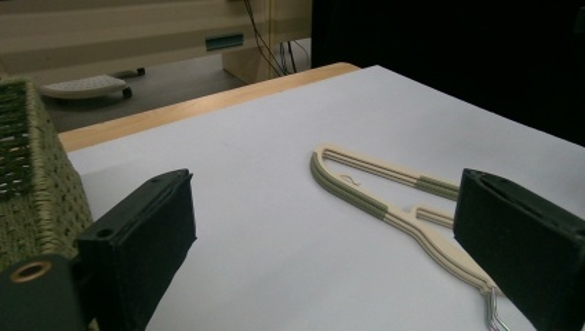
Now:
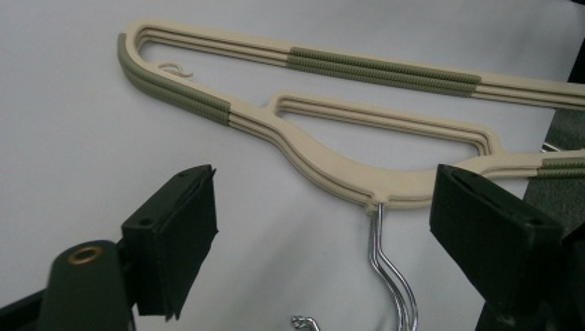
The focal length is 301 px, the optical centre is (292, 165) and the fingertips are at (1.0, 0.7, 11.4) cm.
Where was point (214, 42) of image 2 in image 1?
[370, 165]
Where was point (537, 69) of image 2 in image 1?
out of view
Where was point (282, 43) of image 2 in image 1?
[413, 172]
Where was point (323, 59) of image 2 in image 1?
[441, 186]
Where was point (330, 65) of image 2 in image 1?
[445, 191]
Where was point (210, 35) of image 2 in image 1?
[368, 160]
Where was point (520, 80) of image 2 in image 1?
out of view
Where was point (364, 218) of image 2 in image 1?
[480, 297]
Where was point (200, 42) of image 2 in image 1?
[361, 164]
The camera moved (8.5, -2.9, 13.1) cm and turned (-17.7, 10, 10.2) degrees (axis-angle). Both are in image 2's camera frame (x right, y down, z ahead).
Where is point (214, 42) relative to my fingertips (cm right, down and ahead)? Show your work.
Match in image 1: (370, 165)
Lens distortion: small
With the camera's turn undone = (370, 165) rotated by (17.7, -10, -10.2) degrees = (309, 61)
Shift in x = 309 - 214 = 95 px
Pixels from centre = 309 - 292 = 17 px
Depth = (focal length * move right - pixels from centre * move ahead) / shift = (301 * 8.5 - 17 * 13.1) / 95 = (2558.5 - 222.7) / 95 = 2335.8 / 95 = 24.6 cm
Right of the camera: about -6.5 cm
Down from the camera: about -10.2 cm
Offset = (right, down, depth) - fingertips = (-6.5, -10.2, 24.6) - (1.0, 0.7, 11.4) = (-7.5, -10.9, 13.2) cm
Would the fingertips close on that exact spot? no
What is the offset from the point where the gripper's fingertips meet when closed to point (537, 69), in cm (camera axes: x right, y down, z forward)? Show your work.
Match in image 1: out of view, so can't triangulate
Depth: about 25.9 cm
Right of the camera: about 21.3 cm
Down from the camera: about -8.4 cm
Offset = (right, down, depth) - fingertips = (21.3, -8.4, 25.9) - (1.0, 0.7, 11.4) = (20.3, -9.1, 14.5) cm
Would the fingertips close on that exact spot? no
